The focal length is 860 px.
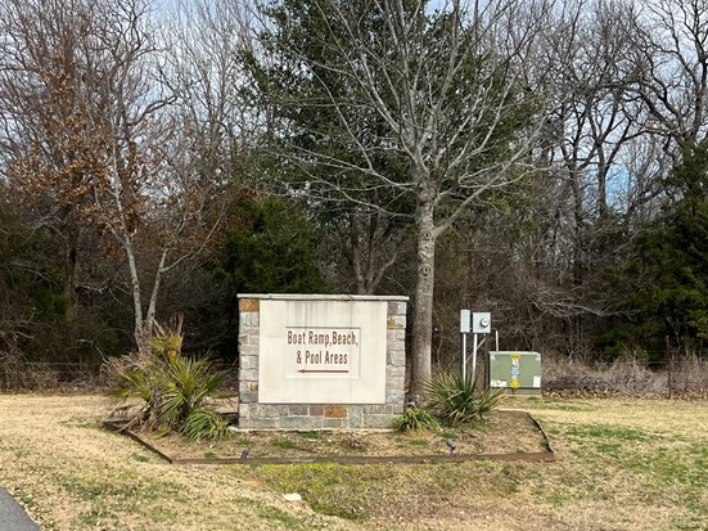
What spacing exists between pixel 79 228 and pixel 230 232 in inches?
195

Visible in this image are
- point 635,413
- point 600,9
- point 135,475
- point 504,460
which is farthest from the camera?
point 600,9

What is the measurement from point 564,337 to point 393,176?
34.7 feet

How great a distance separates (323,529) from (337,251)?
18.3 meters

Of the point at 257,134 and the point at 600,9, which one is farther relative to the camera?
the point at 600,9

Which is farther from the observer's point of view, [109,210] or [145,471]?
[109,210]

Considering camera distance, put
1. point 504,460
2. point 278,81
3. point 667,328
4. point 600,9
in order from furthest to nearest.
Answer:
1. point 600,9
2. point 667,328
3. point 278,81
4. point 504,460

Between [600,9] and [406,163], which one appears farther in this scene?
[600,9]

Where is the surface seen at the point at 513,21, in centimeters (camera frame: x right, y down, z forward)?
(302, -466, 1715)

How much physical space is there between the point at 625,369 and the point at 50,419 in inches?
559

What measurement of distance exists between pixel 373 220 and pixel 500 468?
13748 millimetres

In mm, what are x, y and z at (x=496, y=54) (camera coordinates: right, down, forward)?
(2566, -3819, 16219)

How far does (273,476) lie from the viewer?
10.3 metres

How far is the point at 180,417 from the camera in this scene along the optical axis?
12637 mm

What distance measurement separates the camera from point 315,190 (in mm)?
20869

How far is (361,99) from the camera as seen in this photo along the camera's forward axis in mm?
17375

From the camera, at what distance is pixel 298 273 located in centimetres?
2329

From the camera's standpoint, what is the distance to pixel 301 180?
2065cm

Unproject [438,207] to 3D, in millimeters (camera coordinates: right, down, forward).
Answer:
(1943, -1328, 20412)

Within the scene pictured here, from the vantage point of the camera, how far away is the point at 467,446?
11.8m

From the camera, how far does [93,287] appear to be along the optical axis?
24.3 m

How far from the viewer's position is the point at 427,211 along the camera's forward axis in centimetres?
1491

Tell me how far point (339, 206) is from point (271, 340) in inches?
401
